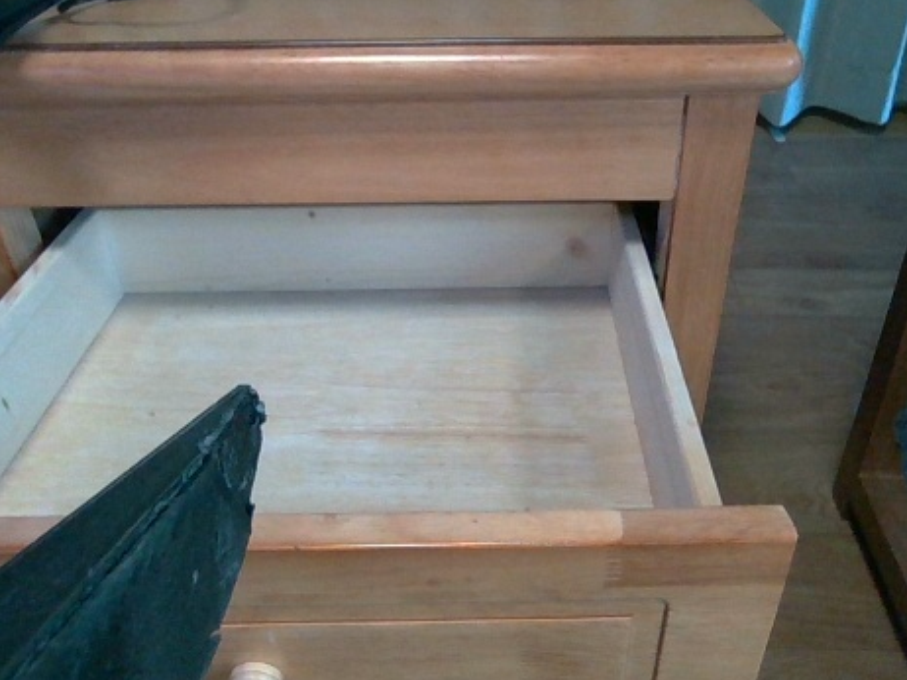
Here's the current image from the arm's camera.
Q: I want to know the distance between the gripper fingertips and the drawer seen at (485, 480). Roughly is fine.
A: 32 cm
